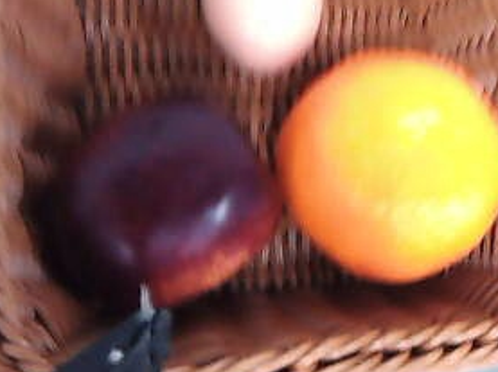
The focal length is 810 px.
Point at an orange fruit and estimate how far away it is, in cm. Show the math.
Position in the image: (394, 162)
Edge pixels: (321, 77), (468, 253)
Apparent size = sqrt((468 - 321)**2 + (253 - 77)**2) = 229 px
True size ~ 7.4 cm
Distance = focal length * true size / apparent size = 810 * 7.4 / 229 = 26.2 cm
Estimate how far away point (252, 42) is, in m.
0.280
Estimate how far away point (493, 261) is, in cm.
29.3
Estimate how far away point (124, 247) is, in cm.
22.3
